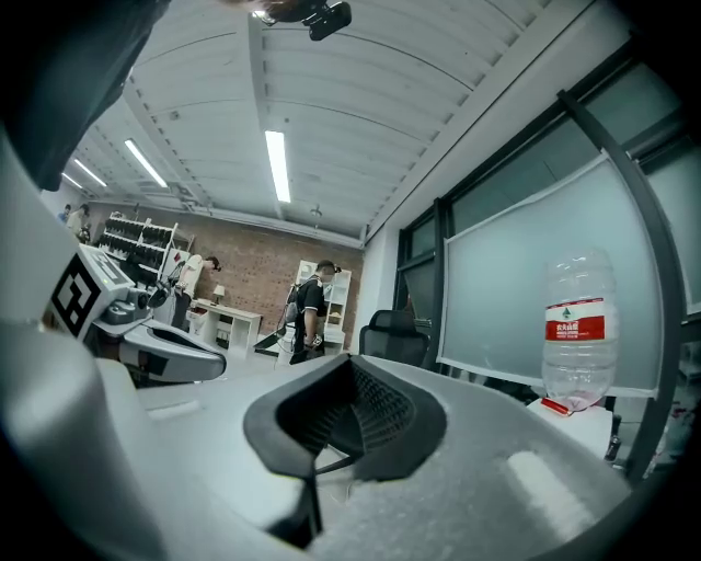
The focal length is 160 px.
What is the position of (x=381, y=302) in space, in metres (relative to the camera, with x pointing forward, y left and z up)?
(2.315, -0.442, -0.418)

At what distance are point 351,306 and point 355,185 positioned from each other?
2183mm

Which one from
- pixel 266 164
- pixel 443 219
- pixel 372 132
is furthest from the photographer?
pixel 266 164

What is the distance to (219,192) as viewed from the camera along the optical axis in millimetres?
2583

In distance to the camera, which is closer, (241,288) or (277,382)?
(277,382)

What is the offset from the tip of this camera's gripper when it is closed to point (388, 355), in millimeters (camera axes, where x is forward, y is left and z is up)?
(987, -275, -530)

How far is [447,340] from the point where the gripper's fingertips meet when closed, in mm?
1639

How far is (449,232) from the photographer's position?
1.65m

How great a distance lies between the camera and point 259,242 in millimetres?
3100

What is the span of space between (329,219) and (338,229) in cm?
37.1

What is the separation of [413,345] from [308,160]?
232.7 cm

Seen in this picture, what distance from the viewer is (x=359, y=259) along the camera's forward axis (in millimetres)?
3536

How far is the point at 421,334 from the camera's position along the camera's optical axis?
42.37 inches

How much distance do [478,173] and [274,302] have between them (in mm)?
3545

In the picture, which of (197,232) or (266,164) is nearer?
(266,164)

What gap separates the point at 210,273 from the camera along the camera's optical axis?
2.73 metres

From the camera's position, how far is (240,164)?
76.61 inches

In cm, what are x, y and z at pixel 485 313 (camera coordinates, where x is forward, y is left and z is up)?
(104.0, -102.9, -30.7)

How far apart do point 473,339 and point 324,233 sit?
9.139ft

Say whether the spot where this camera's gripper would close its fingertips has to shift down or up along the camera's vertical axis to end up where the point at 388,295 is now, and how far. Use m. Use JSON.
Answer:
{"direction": "down", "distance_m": 0.261}

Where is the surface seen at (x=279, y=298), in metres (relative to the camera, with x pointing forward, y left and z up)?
(3.006, 1.352, -0.477)

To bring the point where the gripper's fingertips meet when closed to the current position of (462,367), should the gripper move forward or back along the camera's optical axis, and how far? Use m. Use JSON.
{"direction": "forward", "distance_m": 0.986}

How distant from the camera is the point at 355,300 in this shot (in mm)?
3305

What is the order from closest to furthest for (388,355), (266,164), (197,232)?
(388,355) → (266,164) → (197,232)

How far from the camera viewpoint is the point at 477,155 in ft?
3.57

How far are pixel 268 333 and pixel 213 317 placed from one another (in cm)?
104.6

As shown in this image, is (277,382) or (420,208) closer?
(277,382)
